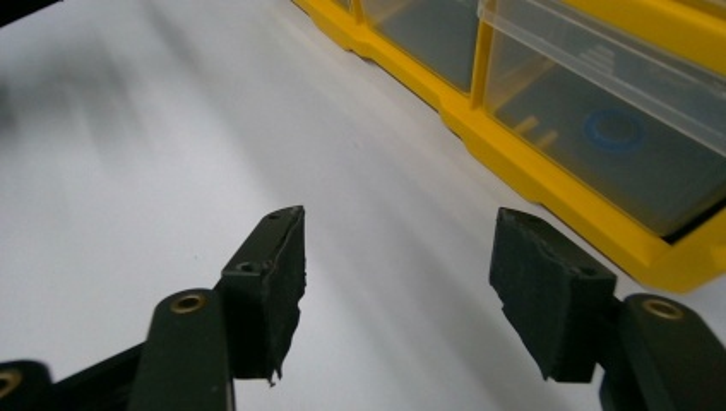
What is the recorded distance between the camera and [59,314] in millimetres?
235

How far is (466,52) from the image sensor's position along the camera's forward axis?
0.663 ft

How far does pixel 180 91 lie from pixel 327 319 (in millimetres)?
248

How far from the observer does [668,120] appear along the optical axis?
0.12 metres

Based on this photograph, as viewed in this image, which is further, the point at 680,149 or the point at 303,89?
the point at 303,89

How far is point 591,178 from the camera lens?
182 mm

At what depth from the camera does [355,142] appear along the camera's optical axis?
0.26 metres

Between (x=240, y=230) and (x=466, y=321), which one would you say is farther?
(x=240, y=230)

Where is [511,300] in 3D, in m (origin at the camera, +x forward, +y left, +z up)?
(0.093, -0.037, -0.024)

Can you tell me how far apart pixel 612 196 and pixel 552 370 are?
0.14 metres

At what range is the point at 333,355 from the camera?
193mm

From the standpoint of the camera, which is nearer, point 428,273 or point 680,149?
point 680,149

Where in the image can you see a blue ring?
(613,132)

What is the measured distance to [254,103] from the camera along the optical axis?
30.0 centimetres

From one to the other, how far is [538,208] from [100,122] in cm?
35.8

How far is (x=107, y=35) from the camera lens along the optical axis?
39.8cm

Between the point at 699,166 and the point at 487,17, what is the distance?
10.3cm

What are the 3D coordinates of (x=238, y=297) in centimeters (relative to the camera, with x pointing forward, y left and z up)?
(7.1, 2.4, -1.8)
